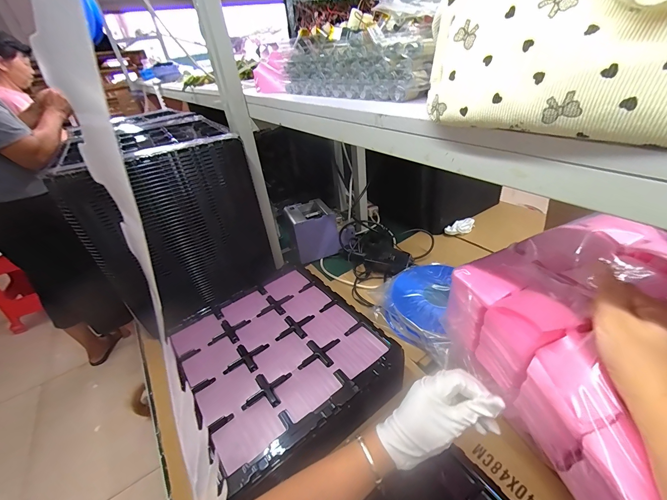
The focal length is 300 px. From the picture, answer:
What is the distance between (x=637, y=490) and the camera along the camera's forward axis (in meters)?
0.248

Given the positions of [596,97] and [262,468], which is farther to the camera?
[262,468]

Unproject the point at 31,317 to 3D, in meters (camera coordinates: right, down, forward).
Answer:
(-1.726, 0.388, 1.733)

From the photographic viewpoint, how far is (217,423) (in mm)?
455

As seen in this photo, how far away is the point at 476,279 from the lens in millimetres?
407

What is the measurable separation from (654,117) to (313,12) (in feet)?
1.634

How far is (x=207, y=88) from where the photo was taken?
3.605 ft

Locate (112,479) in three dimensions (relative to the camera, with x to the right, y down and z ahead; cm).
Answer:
(-83.0, 86.2, 113.5)

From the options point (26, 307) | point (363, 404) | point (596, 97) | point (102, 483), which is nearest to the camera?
point (596, 97)

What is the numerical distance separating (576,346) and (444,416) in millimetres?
153

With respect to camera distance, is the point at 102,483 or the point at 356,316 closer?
the point at 356,316

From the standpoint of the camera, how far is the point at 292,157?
1.285m

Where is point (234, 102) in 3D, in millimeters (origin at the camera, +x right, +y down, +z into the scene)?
(-222, -329, 679)

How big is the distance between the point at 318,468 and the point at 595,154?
1.350ft

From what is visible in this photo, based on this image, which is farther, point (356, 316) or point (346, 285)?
point (346, 285)

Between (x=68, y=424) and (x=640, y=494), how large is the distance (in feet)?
6.225

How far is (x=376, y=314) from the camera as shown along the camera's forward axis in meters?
0.706

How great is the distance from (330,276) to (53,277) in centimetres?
130.5

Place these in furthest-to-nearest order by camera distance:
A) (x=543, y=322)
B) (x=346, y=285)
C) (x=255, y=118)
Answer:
1. (x=346, y=285)
2. (x=255, y=118)
3. (x=543, y=322)

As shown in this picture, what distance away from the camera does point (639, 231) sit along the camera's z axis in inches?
15.91

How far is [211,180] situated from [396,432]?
0.562 metres

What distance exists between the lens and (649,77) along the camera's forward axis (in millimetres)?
163

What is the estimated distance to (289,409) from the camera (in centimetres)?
46.5
